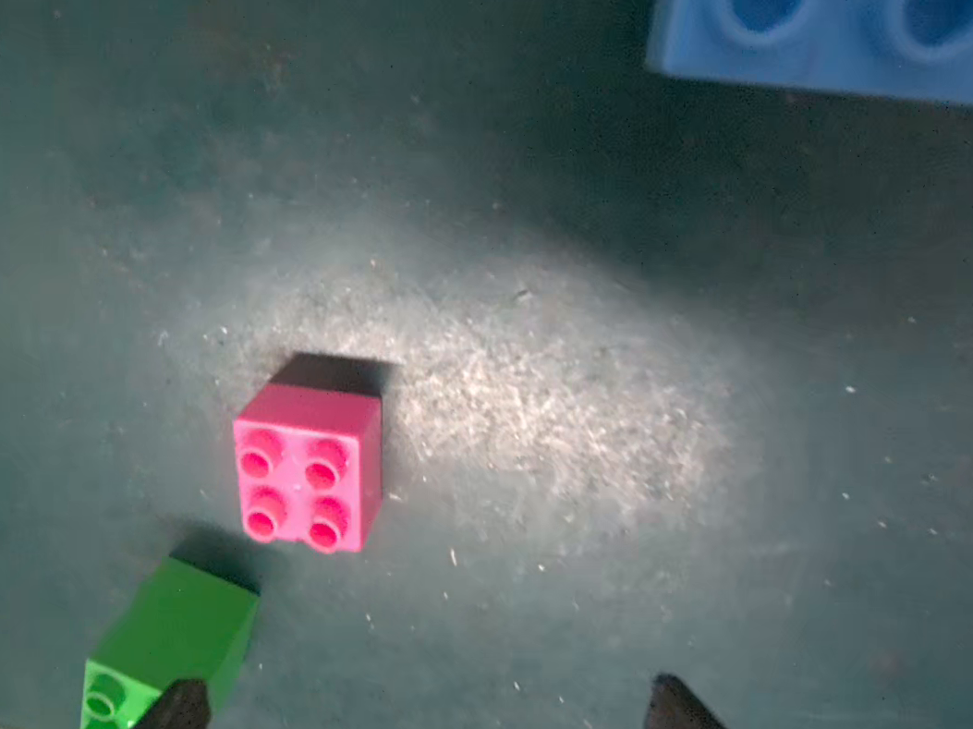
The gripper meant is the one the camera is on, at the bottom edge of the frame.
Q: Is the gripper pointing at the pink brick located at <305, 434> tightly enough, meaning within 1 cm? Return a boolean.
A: false
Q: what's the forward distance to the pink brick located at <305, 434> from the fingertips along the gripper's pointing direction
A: 62 mm
